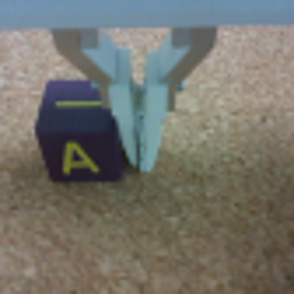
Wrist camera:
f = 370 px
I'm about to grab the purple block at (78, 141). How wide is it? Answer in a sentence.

I'd say 3.2 centimetres.

